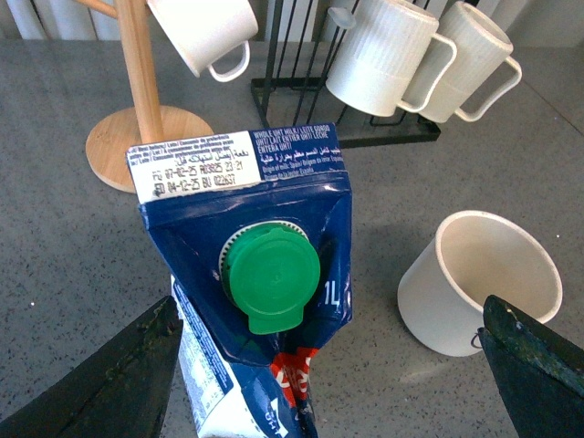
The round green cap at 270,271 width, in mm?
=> approx. 30 mm
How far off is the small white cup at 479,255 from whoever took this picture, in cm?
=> approx. 31.7 cm
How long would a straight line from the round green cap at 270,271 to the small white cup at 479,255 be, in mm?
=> approx. 266 mm
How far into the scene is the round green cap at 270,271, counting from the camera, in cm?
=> approx. 11.4 cm
